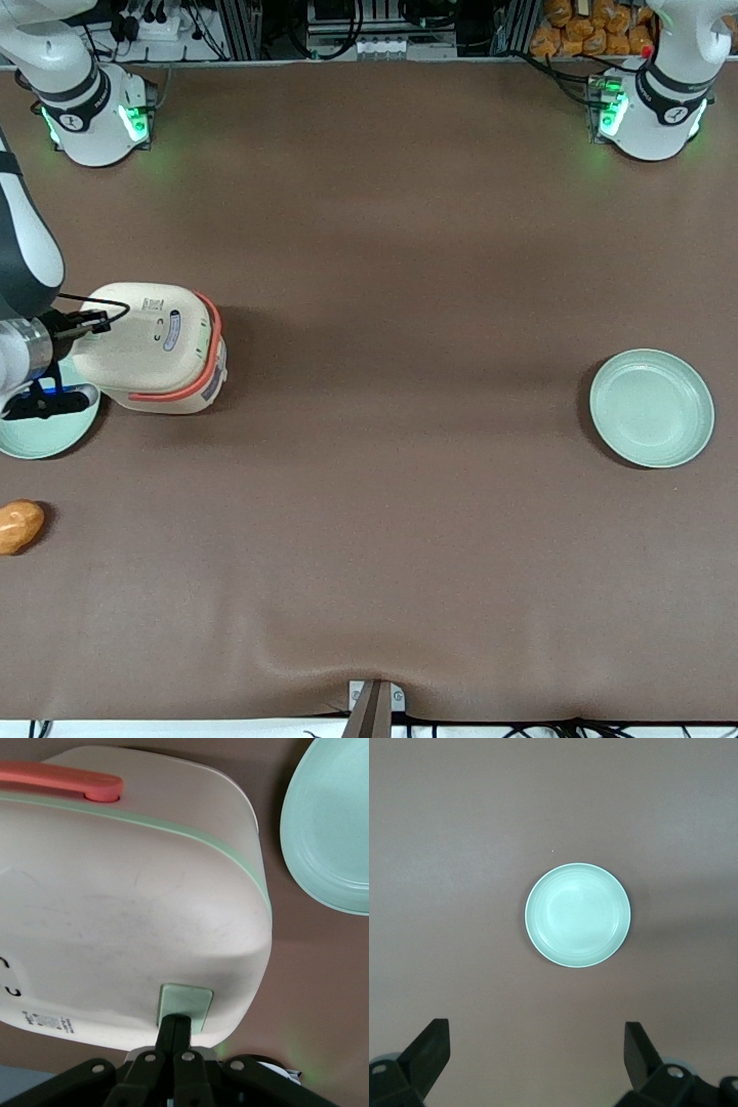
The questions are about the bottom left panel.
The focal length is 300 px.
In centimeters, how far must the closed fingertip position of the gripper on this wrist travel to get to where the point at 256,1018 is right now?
36.0

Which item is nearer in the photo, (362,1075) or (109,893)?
(109,893)

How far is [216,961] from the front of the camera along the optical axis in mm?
130

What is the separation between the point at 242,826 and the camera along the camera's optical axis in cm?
16.8

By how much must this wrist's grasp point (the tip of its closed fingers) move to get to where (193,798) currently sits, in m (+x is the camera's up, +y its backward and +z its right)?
(0.121, -0.004, 0.008)

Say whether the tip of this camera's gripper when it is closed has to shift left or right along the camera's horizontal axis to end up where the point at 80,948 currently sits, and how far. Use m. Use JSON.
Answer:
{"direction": "left", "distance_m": 0.043}

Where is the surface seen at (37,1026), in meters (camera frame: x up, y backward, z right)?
(-0.066, -0.190, -0.093)

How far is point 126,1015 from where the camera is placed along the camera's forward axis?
0.163 m

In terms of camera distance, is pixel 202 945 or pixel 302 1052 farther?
pixel 302 1052

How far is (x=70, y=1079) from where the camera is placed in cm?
9.7

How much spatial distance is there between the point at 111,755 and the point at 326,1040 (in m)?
0.514

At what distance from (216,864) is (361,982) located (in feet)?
1.192

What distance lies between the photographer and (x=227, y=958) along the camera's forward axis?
12.9cm

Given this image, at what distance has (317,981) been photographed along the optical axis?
0.397 metres

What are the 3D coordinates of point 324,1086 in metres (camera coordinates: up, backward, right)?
(-0.347, -0.607, 0.295)

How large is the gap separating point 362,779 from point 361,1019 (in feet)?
1.178

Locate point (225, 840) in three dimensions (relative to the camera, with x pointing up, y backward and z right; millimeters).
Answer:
(37, -132, 18)

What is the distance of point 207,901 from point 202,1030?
0.273 ft

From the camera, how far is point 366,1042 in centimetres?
47.3

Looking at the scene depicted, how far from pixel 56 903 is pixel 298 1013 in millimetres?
429

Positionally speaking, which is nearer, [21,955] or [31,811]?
[31,811]

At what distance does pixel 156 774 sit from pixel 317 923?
0.245 metres

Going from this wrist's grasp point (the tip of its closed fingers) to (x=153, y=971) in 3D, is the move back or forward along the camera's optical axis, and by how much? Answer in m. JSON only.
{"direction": "back", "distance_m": 0.018}

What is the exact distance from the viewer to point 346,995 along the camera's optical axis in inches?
15.94

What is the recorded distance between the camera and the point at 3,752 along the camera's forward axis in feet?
0.874

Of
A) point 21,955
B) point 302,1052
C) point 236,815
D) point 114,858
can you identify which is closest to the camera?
point 114,858

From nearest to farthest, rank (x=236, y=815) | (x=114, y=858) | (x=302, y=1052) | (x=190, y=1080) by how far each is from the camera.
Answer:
(x=190, y=1080) → (x=114, y=858) → (x=236, y=815) → (x=302, y=1052)
